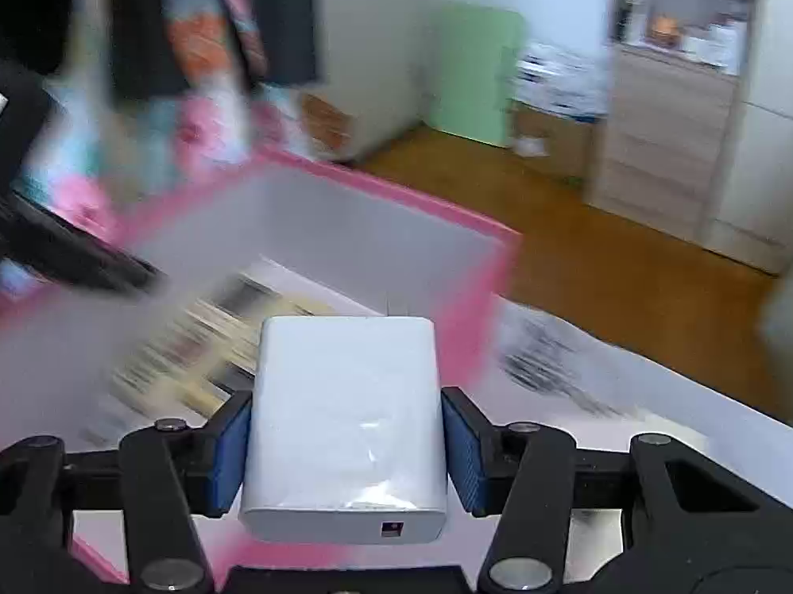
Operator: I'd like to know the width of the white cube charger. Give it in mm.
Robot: ~41 millimetres
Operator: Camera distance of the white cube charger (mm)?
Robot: ~119 millimetres
